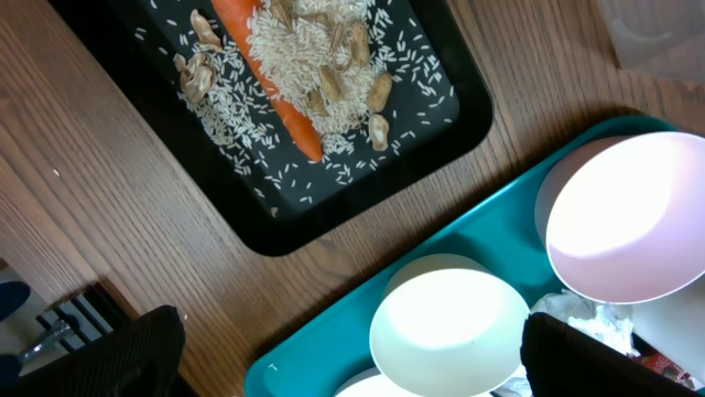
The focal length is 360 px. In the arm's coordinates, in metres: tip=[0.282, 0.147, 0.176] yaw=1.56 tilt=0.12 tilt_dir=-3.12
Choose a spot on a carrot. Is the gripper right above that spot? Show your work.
Carrot: pixel (300, 126)
Spot straight below the gripper: (353, 164)
Offset right in the picture ~ -0.036 m
Offset up in the picture ~ 0.030 m
Picture right, in the arm's axes = (cos(yaw), sin(yaw)) = (cos(1.56), sin(1.56)) = (0.011, 1.000)
Picture up, in the arm's axes = (-sin(yaw), cos(yaw)) = (-1.000, 0.011)
Move = offset right * picture right + offset up * picture up = -0.036 * (0.011, 1.000) + 0.030 * (-1.000, 0.011) = (-0.030, -0.036) m
Target = tip + move = (0.282, 0.147) + (-0.030, -0.036) = (0.252, 0.111) m
Distance to move = sqrt((-0.030)**2 + (-0.036)**2) = 0.047 m
Lined up (within 0.02 m)? 0.047 >= 0.02, so no
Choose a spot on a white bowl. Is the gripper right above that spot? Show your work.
White bowl: pixel (446, 331)
Spot straight below the gripper: (353, 164)
Offset right in the picture ~ 0.083 m
Offset up in the picture ~ -0.145 m
Picture right, in the arm's axes = (cos(yaw), sin(yaw)) = (cos(1.56), sin(1.56)) = (0.011, 1.000)
Picture up, in the arm's axes = (-sin(yaw), cos(yaw)) = (-1.000, 0.011)
Move = offset right * picture right + offset up * picture up = 0.083 * (0.011, 1.000) + (-0.145) * (-1.000, 0.011) = (0.146, 0.081) m
Target = tip + move = (0.282, 0.147) + (0.146, 0.081) = (0.428, 0.228) m
Distance to move = sqrt(0.146**2 + 0.081**2) = 0.167 m
Lined up (within 0.02 m)? 0.167 >= 0.02, so no
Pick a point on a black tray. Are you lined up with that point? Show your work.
Black tray: pixel (104, 21)
Spot straight below the gripper: (353, 164)
Offset right in the picture ~ -0.162 m
Offset up in the picture ~ 0.094 m
Picture right, in the arm's axes = (cos(yaw), sin(yaw)) = (cos(1.56), sin(1.56)) = (0.011, 1.000)
Picture up, in the arm's axes = (-sin(yaw), cos(yaw)) = (-1.000, 0.011)
Move = offset right * picture right + offset up * picture up = -0.162 * (0.011, 1.000) + 0.094 * (-1.000, 0.011) = (-0.096, -0.161) m
Target = tip + move = (0.282, 0.147) + (-0.096, -0.161) = (0.186, -0.014) m
Distance to move = sqrt((-0.096)**2 + (-0.161)**2) = 0.187 m
Lined up (within 0.02 m)? 0.187 >= 0.02, so no
